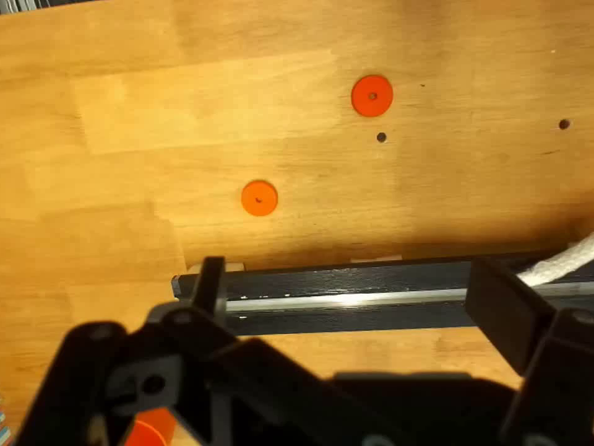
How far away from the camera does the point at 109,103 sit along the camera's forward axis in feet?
1.485

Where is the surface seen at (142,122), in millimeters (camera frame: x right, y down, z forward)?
(-159, -103, 457)

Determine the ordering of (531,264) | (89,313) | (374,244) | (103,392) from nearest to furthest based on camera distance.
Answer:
(103,392) < (531,264) < (374,244) < (89,313)

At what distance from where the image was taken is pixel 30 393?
0.585 metres

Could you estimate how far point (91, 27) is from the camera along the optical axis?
0.431 m

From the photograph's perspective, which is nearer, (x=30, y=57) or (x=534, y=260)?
(x=534, y=260)

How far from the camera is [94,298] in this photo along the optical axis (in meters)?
0.529

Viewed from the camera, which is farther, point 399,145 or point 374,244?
point 374,244

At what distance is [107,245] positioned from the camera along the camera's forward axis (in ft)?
1.658

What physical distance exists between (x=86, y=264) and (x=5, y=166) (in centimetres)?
13.9

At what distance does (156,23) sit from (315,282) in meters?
0.291

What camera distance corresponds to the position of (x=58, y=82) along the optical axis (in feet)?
1.476

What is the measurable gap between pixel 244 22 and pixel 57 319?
41.3 cm

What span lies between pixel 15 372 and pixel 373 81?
57.1cm

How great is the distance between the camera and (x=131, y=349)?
10.6 centimetres

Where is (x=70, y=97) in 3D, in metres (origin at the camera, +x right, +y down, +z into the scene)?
(-0.234, -0.130, 0.454)

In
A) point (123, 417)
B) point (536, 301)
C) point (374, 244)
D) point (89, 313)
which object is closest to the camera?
point (123, 417)

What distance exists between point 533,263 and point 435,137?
5.55 inches

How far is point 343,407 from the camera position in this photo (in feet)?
0.249

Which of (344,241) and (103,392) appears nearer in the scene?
(103,392)

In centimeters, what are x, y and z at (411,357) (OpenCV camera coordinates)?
(12.9, 15.2, 52.2)

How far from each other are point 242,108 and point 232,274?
16.4 cm

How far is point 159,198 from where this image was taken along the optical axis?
0.482 metres
